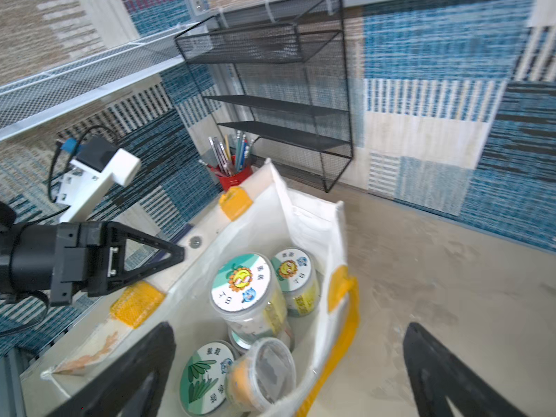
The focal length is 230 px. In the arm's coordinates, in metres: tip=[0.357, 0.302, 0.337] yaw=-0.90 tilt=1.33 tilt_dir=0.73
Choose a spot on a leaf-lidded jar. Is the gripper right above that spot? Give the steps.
Leaf-lidded jar: pixel (204, 375)
Where the gripper would land: below the image
Offset right in the image ≈ -0.165 m
Offset up in the image ≈ 0.059 m
Image right, in the arm's axes = (cos(yaw), sin(yaw)) = (cos(-0.90), sin(-0.90)) = (0.622, -0.783)
Image up, in the arm's axes = (-sin(yaw), cos(yaw)) = (0.783, 0.622)
Move = offset right × image right + offset up × image up = -0.165 × (0.622, -0.783) + 0.059 × (0.783, 0.622) = (-0.056, 0.166) m
New position = tip + move = (0.357, 0.302) + (-0.056, 0.166) = (0.301, 0.468) m
Length of the move = √((-0.056)² + 0.166²) = 0.175 m
Lined up (within 0.02 m)? 0.175 ≥ 0.02, so no
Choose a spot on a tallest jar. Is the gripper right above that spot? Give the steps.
Tallest jar: pixel (240, 285)
Where the gripper would land: below the image
Offset right in the image ≈ -0.094 m
Offset up in the image ≈ 0.121 m
Image right, in the arm's axes = (cos(yaw), sin(yaw)) = (cos(-0.90), sin(-0.90)) = (0.622, -0.783)
Image up, in the arm's axes = (-sin(yaw), cos(yaw)) = (0.783, 0.622)
Move = offset right × image right + offset up × image up = -0.094 × (0.622, -0.783) + 0.121 × (0.783, 0.622) = (0.036, 0.149) m
New position = tip + move = (0.357, 0.302) + (0.036, 0.149) = (0.393, 0.451) m
Length of the move = √(0.036² + 0.149²) = 0.153 m
Lined up (within 0.02 m)? 0.153 ≥ 0.02, so no
